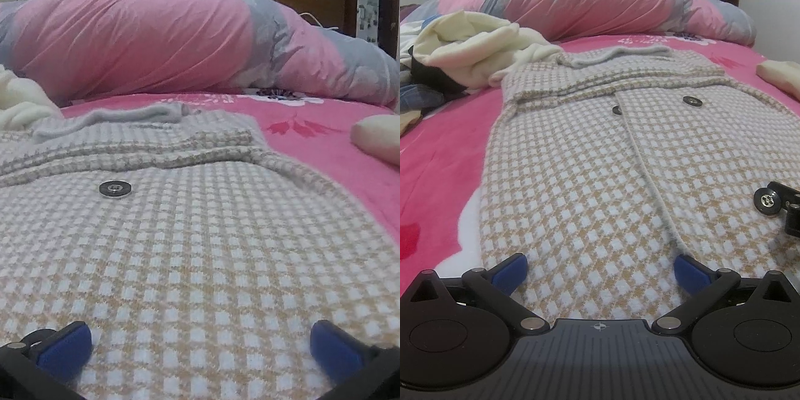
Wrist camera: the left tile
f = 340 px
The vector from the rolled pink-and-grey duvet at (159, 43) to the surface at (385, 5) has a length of 218.9 cm.
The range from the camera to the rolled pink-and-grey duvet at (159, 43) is 72.2 cm.
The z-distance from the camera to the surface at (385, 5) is 196.7 cm.
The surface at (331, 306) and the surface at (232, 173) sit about 20.4 cm from each other.
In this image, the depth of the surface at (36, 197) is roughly 28.3 cm.
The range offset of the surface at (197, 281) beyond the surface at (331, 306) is 2.5 cm.
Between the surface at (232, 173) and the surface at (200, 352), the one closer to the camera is the surface at (200, 352).
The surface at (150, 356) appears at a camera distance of 13.2 cm.
